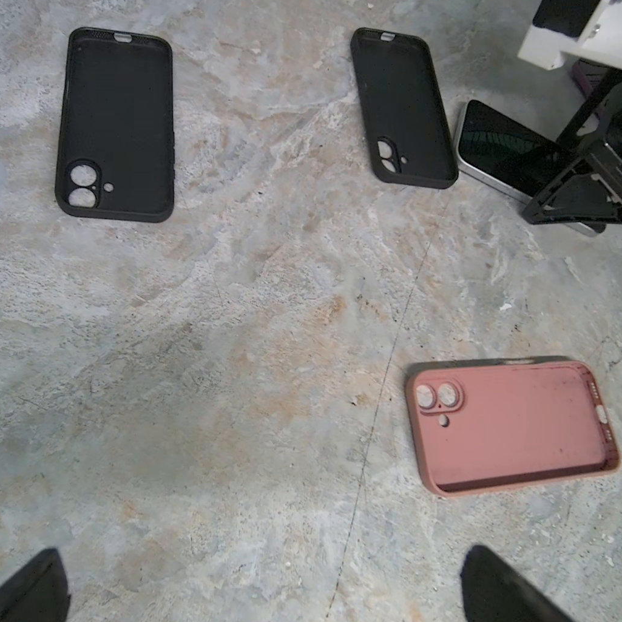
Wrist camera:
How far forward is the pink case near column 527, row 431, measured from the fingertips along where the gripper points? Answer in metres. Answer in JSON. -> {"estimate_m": 0.160}
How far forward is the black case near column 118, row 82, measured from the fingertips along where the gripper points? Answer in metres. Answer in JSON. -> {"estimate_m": 0.286}
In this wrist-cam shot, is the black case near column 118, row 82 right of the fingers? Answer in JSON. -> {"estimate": false}
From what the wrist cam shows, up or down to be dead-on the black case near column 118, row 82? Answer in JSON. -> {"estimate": "up"}
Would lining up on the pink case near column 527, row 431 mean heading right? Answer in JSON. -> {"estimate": true}
